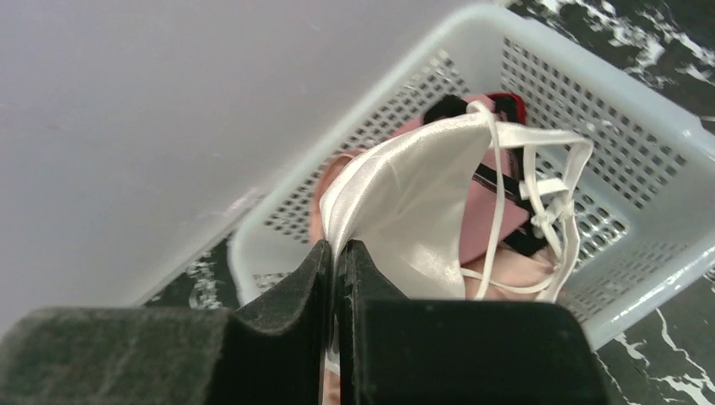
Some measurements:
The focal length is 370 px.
Looking from the camera, how much further away is the surface at (210, 283) than the surface at (248, 79) (inches)? Just the number.
Answer:
5.8
How far is the surface at (228, 51) beyond the surface at (635, 151) as seen from the camera (inches)? Just the number.
Answer:
3.8
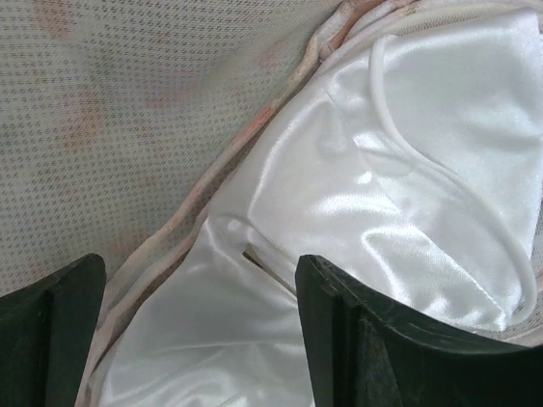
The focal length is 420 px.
Looking from the camera, how much further away is the surface at (429, 149) than the surface at (498, 346) (inches)? Just the number.
Answer:
4.6
How far is the surface at (185, 161) beyond the surface at (216, 37) as seen from the camera (inches)? Just the number.
Answer:
1.4
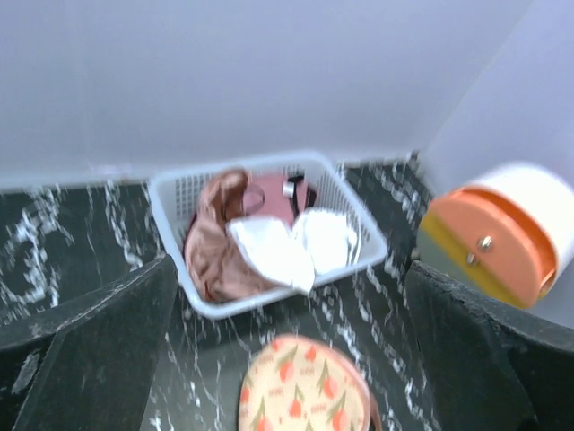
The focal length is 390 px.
Looking from the camera, how much further away is the surface at (194, 215) than the surface at (430, 329) (inches)? Just the number.
Answer:
21.3
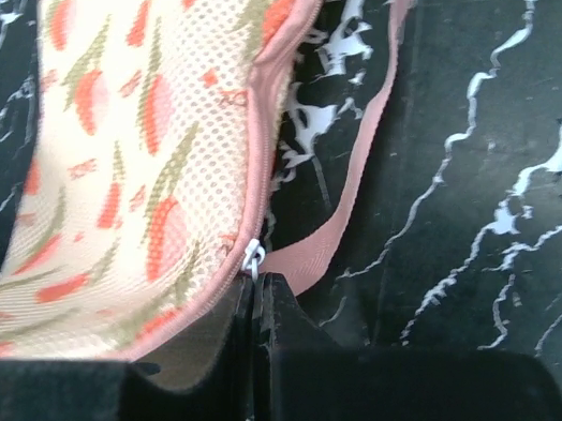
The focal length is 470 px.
Looking from the camera, how much further away is the surface at (481, 55) than the surface at (431, 379) (inches)? Just the number.
Answer:
5.7
